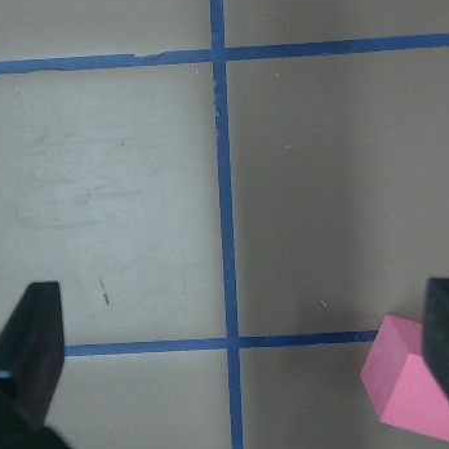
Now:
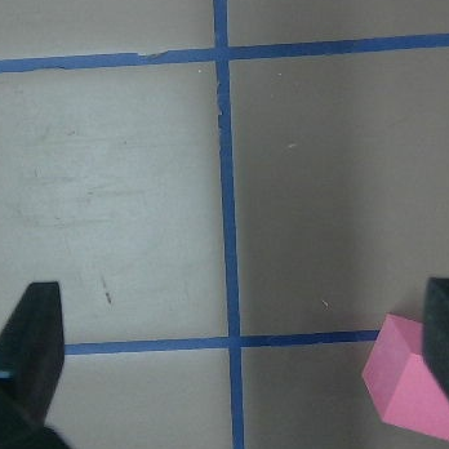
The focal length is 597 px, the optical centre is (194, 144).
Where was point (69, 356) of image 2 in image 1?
[68, 357]
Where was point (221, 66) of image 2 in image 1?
[218, 67]
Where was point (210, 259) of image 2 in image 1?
[208, 260]
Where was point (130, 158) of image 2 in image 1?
[128, 159]
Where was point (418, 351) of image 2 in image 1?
[417, 351]
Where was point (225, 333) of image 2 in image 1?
[223, 334]
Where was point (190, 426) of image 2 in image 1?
[188, 427]
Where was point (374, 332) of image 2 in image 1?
[373, 332]
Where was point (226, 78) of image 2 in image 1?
[223, 79]
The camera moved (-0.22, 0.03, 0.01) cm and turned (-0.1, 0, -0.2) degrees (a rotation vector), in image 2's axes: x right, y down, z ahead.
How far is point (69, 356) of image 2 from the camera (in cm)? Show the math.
In image 1: (68, 357)
Lens distortion: small
With the camera's turn undone = (68, 357) rotated by (0.1, 0, 0.2) degrees = (67, 355)
Parallax in x = 67 - 69 = -2 px, too small to triangulate
Depth: about 50.7 cm
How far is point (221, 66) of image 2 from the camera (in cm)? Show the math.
In image 1: (218, 67)
Lens distortion: small
With the camera's turn undone = (218, 67) rotated by (0.1, 0, 0.2) degrees = (218, 66)
Parallax in x = 218 - 221 = -3 px, too small to triangulate
Depth: about 46.1 cm
